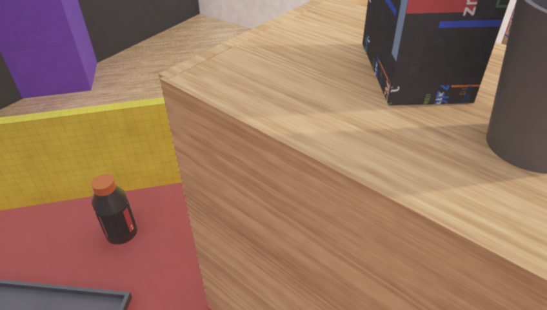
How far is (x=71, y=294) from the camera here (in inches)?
22.38

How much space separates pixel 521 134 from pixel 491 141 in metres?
0.03

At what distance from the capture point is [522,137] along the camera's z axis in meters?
0.24

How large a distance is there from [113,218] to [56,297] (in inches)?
4.86

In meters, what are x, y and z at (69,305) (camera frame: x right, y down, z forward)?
(-0.268, 0.197, 0.556)

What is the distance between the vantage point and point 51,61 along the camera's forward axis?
2.46m

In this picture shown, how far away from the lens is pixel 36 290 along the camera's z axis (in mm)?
573

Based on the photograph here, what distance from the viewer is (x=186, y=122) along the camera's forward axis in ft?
1.13

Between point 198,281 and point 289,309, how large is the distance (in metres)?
0.23

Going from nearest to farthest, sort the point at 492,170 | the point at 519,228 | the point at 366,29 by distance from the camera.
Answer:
the point at 519,228 → the point at 492,170 → the point at 366,29

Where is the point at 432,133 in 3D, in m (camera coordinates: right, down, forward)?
(0.104, -0.014, 0.277)

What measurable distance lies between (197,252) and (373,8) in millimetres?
316

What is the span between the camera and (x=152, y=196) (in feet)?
2.33

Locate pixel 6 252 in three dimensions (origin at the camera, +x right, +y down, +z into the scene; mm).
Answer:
(-394, 145, 626)

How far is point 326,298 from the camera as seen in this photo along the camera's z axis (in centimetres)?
33.7

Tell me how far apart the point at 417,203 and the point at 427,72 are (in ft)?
0.33

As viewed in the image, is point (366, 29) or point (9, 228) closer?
point (366, 29)

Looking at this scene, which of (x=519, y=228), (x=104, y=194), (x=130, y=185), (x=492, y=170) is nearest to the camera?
(x=519, y=228)

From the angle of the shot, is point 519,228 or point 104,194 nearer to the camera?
point 519,228

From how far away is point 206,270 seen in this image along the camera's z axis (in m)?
0.49

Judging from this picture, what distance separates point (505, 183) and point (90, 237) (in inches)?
23.09

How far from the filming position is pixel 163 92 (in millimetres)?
343

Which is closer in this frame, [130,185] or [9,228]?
[9,228]
